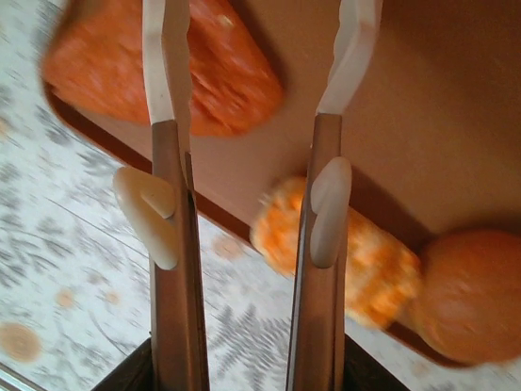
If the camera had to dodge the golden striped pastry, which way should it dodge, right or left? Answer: left
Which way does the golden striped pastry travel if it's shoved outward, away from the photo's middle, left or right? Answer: right
